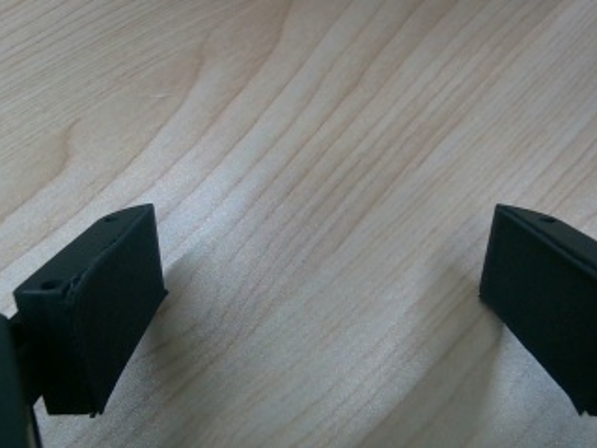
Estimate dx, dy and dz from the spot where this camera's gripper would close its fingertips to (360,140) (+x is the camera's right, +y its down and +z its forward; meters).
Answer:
(0.012, -0.033, 0.009)

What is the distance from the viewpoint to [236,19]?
145mm

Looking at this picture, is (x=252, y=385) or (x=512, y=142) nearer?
(x=252, y=385)

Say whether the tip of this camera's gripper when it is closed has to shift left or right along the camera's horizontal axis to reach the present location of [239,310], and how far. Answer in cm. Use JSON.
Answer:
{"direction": "left", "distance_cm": 2.2}

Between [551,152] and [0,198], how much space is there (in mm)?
162

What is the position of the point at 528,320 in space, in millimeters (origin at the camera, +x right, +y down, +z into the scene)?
(44, 19, 79)

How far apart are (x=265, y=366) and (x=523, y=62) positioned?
130mm

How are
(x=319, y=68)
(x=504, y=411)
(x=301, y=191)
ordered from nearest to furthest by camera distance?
(x=504, y=411) < (x=301, y=191) < (x=319, y=68)

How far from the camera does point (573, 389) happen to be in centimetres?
6.9

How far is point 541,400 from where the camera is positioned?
93 millimetres

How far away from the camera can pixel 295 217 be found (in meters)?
0.11

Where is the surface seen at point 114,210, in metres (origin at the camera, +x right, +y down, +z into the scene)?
(-0.051, -0.004, 0.112)

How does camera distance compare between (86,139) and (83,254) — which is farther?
(86,139)

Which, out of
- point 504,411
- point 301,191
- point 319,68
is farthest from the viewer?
point 319,68

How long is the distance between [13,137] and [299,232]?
0.09 metres

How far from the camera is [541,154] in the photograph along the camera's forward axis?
0.12 m

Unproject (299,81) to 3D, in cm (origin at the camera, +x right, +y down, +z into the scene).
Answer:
(0.0, -4.7, 13.3)

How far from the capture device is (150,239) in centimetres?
8.4

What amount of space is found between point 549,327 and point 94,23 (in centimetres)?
16.5

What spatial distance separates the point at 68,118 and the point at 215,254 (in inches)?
2.67

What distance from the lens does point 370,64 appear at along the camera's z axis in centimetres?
13.7

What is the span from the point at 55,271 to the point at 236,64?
3.81 inches

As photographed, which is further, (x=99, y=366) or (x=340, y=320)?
(x=340, y=320)

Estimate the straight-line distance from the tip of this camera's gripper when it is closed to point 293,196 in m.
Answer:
0.02

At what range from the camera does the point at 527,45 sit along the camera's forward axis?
0.14m

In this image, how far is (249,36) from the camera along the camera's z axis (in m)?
0.14

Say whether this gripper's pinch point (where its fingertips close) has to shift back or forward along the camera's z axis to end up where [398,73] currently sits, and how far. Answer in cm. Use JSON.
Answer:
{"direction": "forward", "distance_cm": 2.2}
